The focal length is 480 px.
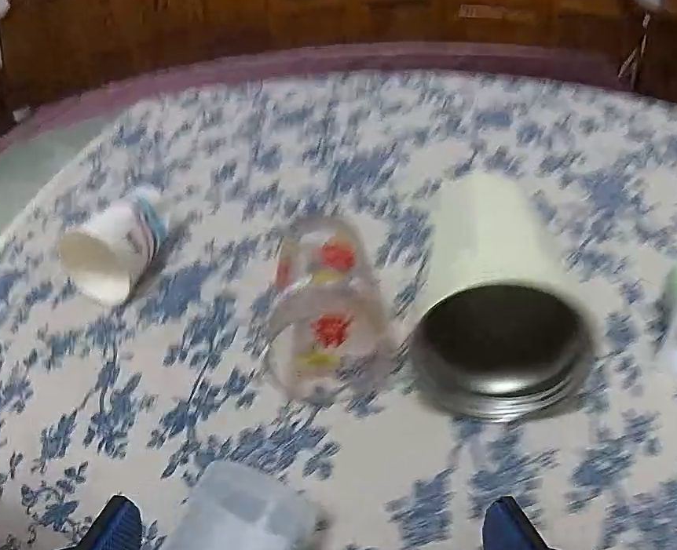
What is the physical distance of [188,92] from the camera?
73.1 cm

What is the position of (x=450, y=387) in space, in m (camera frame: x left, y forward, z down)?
(-0.058, 0.238, 0.056)

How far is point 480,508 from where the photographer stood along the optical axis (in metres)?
0.202

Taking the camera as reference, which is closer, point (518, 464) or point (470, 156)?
point (518, 464)

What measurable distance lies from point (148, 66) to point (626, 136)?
4.615 feet

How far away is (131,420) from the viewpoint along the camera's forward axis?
267 mm

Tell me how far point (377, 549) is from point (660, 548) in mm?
144

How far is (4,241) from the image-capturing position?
48.9 centimetres

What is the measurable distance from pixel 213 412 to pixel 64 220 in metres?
0.353

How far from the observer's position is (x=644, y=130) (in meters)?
0.485

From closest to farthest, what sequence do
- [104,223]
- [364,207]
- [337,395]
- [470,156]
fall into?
[337,395]
[104,223]
[364,207]
[470,156]

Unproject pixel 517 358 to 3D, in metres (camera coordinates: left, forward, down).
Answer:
(-0.097, 0.245, 0.041)

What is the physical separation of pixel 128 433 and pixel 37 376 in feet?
0.368

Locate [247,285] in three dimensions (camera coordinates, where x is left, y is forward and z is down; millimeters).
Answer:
(65, 343, 7)

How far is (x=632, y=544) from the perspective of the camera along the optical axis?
0.173m

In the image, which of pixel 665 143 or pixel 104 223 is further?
pixel 665 143

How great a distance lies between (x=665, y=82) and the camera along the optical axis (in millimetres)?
715

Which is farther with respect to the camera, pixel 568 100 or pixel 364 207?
pixel 568 100

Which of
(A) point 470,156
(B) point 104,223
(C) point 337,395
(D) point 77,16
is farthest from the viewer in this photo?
(D) point 77,16

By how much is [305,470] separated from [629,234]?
308 mm

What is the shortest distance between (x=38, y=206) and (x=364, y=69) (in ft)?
2.487

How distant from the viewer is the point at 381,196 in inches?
16.06

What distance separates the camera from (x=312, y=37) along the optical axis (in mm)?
1233
